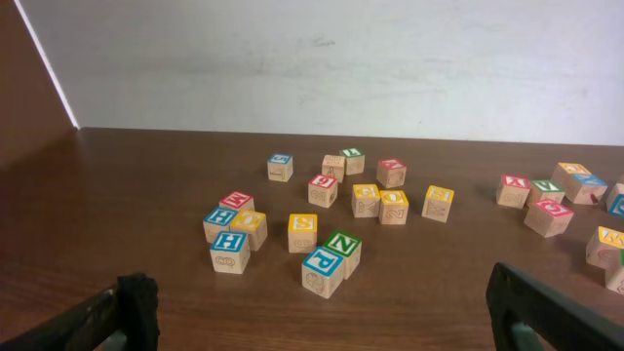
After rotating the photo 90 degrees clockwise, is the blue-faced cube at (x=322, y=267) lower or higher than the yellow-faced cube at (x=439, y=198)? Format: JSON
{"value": "higher"}
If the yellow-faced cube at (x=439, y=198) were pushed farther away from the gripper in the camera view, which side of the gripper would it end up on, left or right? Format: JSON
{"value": "right"}
